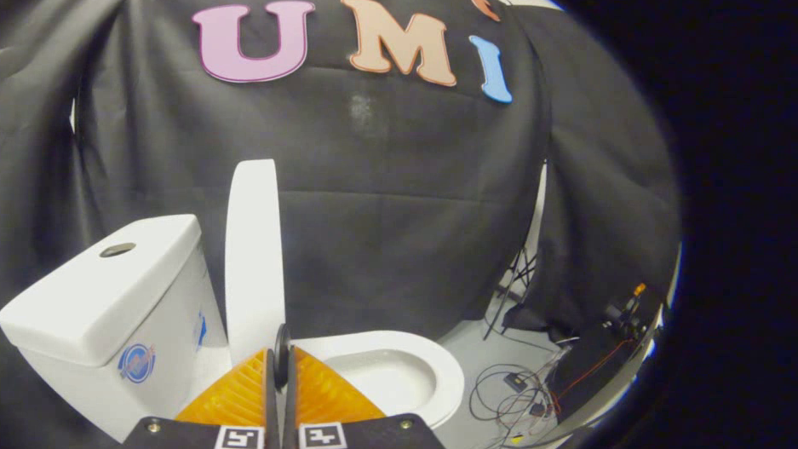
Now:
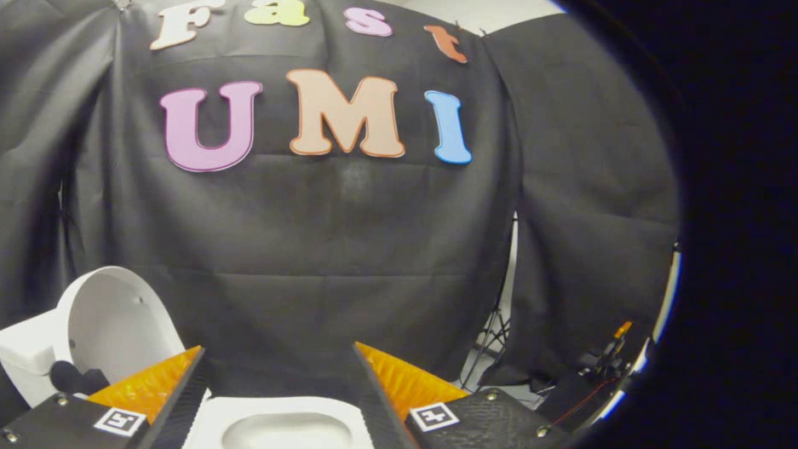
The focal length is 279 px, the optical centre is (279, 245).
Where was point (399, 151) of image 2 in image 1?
[452, 81]
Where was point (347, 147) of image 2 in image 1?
[404, 69]
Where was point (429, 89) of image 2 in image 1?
[473, 35]
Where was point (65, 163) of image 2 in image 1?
[77, 86]
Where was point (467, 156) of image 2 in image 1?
[509, 97]
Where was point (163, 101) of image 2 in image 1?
[196, 17]
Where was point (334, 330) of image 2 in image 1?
[389, 251]
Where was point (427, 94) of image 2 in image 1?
[471, 38]
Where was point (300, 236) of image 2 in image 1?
[358, 153]
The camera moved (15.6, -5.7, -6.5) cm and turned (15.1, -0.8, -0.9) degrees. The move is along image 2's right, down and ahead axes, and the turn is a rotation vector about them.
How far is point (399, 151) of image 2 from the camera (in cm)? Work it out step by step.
In image 1: (452, 81)
Lens distortion: too large to triangulate
Depth by eye ≈ 73.7 cm
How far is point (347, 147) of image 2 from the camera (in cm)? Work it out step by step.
In image 1: (404, 69)
Lens distortion: too large to triangulate
Depth by eye ≈ 73.0 cm
